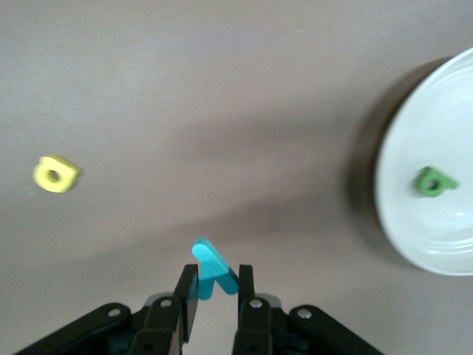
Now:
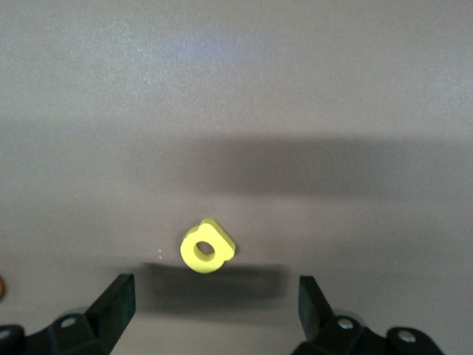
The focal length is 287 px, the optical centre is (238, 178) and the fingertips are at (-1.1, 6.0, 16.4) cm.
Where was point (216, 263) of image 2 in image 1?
[64, 184]
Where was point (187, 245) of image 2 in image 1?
[39, 174]
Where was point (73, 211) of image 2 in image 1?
out of view
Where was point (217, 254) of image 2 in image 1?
[64, 178]
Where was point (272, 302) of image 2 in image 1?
[111, 208]
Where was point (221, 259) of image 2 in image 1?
[67, 181]
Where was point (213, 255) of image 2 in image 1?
[61, 179]
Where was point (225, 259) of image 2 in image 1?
[72, 180]
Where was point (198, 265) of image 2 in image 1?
[52, 186]
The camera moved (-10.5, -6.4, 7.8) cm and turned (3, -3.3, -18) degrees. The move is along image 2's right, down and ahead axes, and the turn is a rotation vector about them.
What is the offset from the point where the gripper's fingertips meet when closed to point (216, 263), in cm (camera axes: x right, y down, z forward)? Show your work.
Match in image 1: (64, 184)
Lens distortion: small
Corrected for the turn = (64, 184) rotated by (-3, 3.3, 18) degrees = (90, 149)
Parallax in x = 90 - 216 = -126 px
Pixels from centre = 90 - 238 = -148 px
Depth = (focal length · move right - pixels from centre · move ahead) / parallax = (287 · (-10.5) - (-148) · 7.8) / (-126) = (-3013.5 - (-1154.4)) / (-126) = -1859.1 / (-126) = 14.8 cm
Right of the camera = (x - centre x) · depth / focal length = (216 - 238) · 14.8 / 287 = -1.1 cm
Down from the camera = (y - centre y) · depth / focal length = (263 - 178) · 14.8 / 287 = 4.4 cm
Offset = (right, down, depth) - fingertips = (-1.1, 4.4, 14.8) - (-1.1, 6.0, 16.4) = (0.0, -1.6, -1.6) cm
If I closed now, would that point be between the fingertips? maybe
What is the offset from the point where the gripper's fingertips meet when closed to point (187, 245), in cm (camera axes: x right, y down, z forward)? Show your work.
Match in image 1: (39, 174)
Lens distortion: small
Corrected for the turn = (39, 174) rotated by (-3, 3.3, 18) degrees = (71, 132)
Parallax in x = 71 - 187 = -116 px
Pixels from centre = 71 - 238 = -167 px
Depth = (focal length · move right - pixels from centre · move ahead) / parallax = (287 · (-10.5) - (-167) · 7.8) / (-116) = (-3013.5 - (-1302.6)) / (-116) = -1710.9 / (-116) = 14.7 cm
Right of the camera = (x - centre x) · depth / focal length = (187 - 238) · 14.7 / 287 = -2.6 cm
Down from the camera = (y - centre y) · depth / focal length = (245 - 178) · 14.7 / 287 = 3.4 cm
Offset = (right, down, depth) - fingertips = (-2.6, 3.4, 14.7) - (-1.1, 6.0, 16.4) = (-1.5, -2.6, -1.7) cm
If I closed now, would that point be between the fingertips? no
